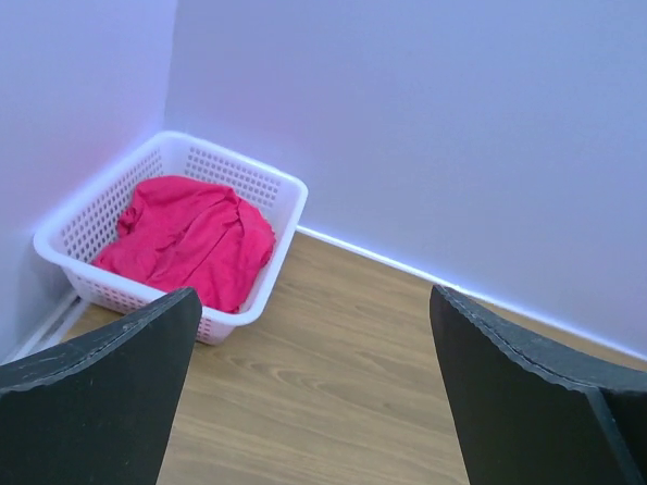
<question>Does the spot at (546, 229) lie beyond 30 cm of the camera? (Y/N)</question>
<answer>Y</answer>
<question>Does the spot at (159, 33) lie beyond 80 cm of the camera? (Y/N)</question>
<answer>N</answer>
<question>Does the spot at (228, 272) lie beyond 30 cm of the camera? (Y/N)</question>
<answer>Y</answer>
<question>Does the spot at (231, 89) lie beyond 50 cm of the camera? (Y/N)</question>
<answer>Y</answer>
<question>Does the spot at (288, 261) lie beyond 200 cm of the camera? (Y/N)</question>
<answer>N</answer>
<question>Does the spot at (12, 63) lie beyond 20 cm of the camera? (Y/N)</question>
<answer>Y</answer>
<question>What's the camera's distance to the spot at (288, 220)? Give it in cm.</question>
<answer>64.4 cm</answer>
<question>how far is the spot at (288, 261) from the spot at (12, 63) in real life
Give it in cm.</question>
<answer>45.1 cm</answer>
